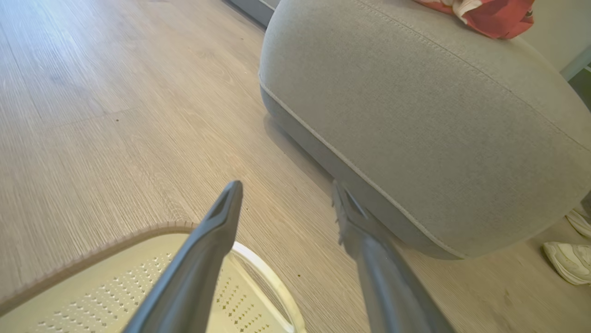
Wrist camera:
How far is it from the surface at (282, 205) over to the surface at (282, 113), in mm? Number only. 201
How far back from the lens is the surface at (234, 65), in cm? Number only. 76.2
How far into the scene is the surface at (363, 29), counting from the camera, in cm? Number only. 33.4
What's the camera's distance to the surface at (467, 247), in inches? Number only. 13.7
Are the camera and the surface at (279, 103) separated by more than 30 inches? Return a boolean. False
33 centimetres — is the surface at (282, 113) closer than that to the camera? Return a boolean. False
